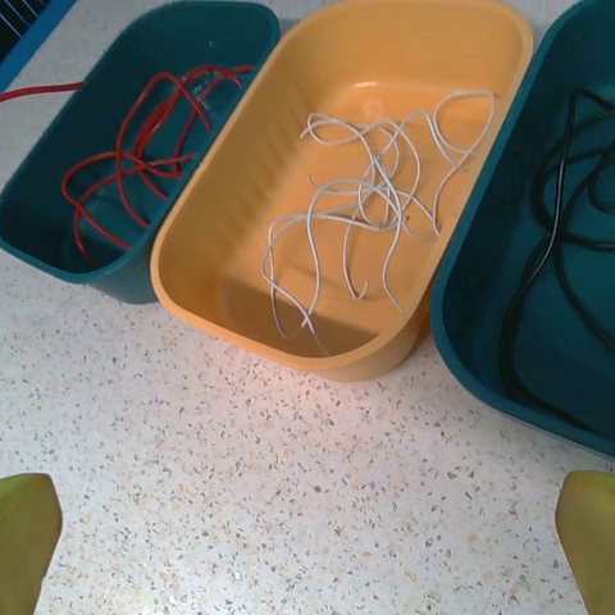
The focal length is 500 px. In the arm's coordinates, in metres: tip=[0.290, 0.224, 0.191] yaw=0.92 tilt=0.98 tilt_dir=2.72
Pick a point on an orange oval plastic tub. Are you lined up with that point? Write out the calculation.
Orange oval plastic tub: pixel (367, 60)
Where the gripper would land if lowered straight down: (425, 545)
Gap right in the image ≈ 0.002 m
Gap up in the image ≈ 0.312 m
Image right, in the arm's axes = (cos(yaw), sin(yaw)) = (cos(0.92), sin(0.92)) = (0.606, 0.796)
Image up, in the arm's axes = (-sin(yaw), cos(yaw)) = (-0.796, 0.606)
Move = gap right × image right + gap up × image up = 0.002 × (0.606, 0.796) + 0.312 × (-0.796, 0.606) = (-0.247, 0.191) m
Target = tip + move = (0.290, 0.224) + (-0.247, 0.191) = (0.043, 0.415) m
Length of the move = √((-0.247)² + 0.191²) = 0.312 m
Lined up (within 0.02 m)? 0.312 ≥ 0.02, so no
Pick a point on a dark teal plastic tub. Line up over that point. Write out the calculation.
Dark teal plastic tub: pixel (182, 37)
Where the gripper would land if lowered straight down: (425, 545)
Gap right in the image ≈ -0.149 m
Gap up in the image ≈ 0.393 m
Image right, in the arm's axes = (cos(yaw), sin(yaw)) = (cos(0.92), sin(0.92)) = (0.606, 0.796)
Image up, in the arm's axes = (-sin(yaw), cos(yaw)) = (-0.796, 0.606)
Move = gap right × image right + gap up × image up = -0.149 × (0.606, 0.796) + 0.393 × (-0.796, 0.606) = (-0.403, 0.120) m
Target = tip + move = (0.290, 0.224) + (-0.403, 0.120) = (-0.113, 0.344) m
Length of the move = √((-0.403)² + 0.120²) = 0.420 m
Already lined up (within 0.02 m)? 0.420 ≥ 0.02, so no
